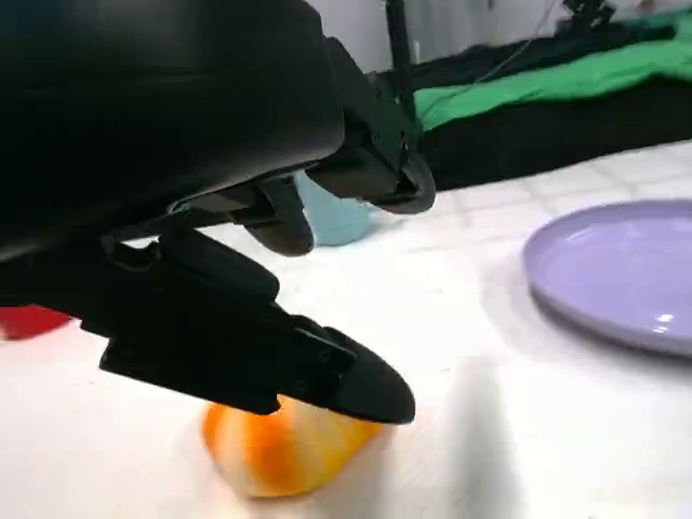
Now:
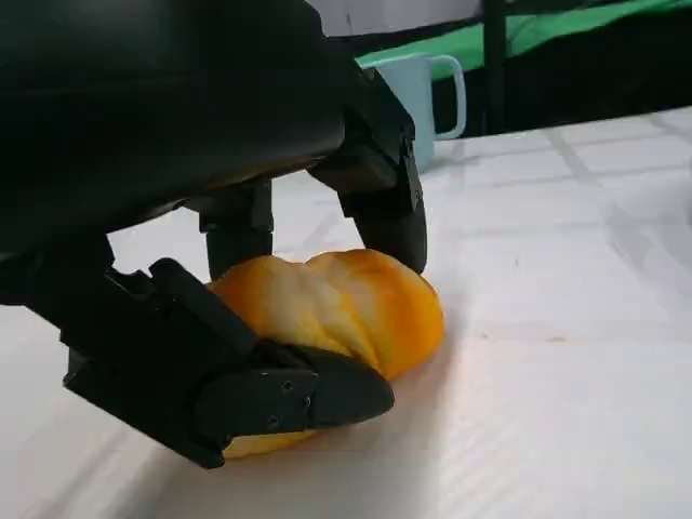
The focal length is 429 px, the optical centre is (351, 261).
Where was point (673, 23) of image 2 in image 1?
[534, 111]
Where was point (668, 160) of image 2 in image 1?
[527, 227]
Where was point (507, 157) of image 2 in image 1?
[424, 220]
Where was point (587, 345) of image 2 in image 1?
[458, 371]
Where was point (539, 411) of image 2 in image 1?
[430, 411]
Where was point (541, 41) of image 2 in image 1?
[445, 121]
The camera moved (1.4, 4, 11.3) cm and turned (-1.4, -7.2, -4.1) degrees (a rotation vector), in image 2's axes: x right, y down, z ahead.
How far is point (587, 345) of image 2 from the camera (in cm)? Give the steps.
Same point in image 1: (458, 371)
Lens distortion: small
Without the rotation = (458, 371) rotated by (1.4, 7.2, 4.1) degrees = (508, 374)
Shift in x = 508 - 587 = -79 px
Pixels from centre = 508 - 351 = 157 px
Depth = (focal length * move right - pixels from centre * move ahead) / shift = (429 * 1.4 - 157 * 11.3) / (-79) = (600.6 - 1774.1) / (-79) = -1173.5 / (-79) = 14.9 cm
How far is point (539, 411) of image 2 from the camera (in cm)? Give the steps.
Same point in image 1: (430, 411)
Lens distortion: small
Without the rotation = (430, 411) rotated by (1.4, 7.2, 4.1) degrees = (475, 411)
Shift in x = 475 - 539 = -64 px
Pixels from centre = 475 - 351 = 124 px
Depth = (focal length * move right - pixels from centre * move ahead) / shift = (429 * 1.4 - 124 * 11.3) / (-64) = (600.6 - 1401.2) / (-64) = -800.6 / (-64) = 12.5 cm
